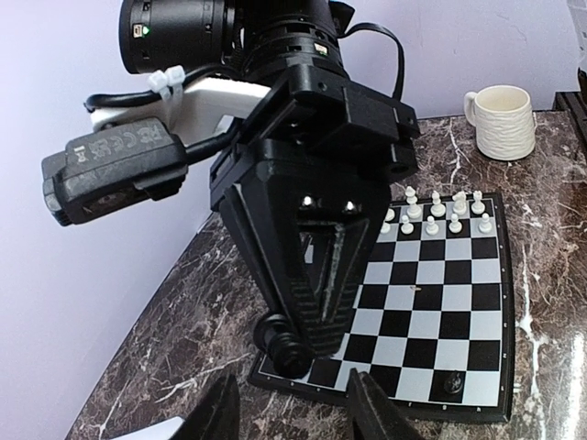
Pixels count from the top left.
Not the length, the width: how wide is the black chessman?
=> ~1.3 centimetres
